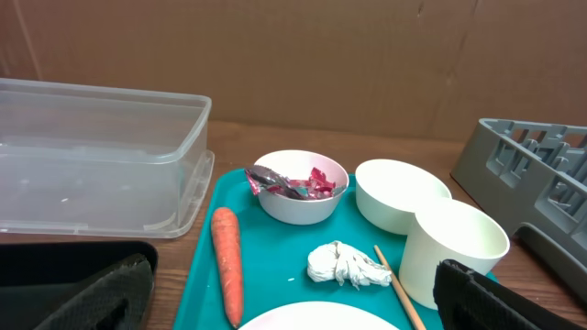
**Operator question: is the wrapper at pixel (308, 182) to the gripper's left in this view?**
no

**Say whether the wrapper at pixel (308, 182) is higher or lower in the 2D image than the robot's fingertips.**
higher

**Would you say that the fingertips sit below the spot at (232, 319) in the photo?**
no

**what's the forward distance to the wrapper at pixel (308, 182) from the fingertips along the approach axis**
232mm

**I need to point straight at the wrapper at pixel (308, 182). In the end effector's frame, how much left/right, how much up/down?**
16mm right, 97mm down

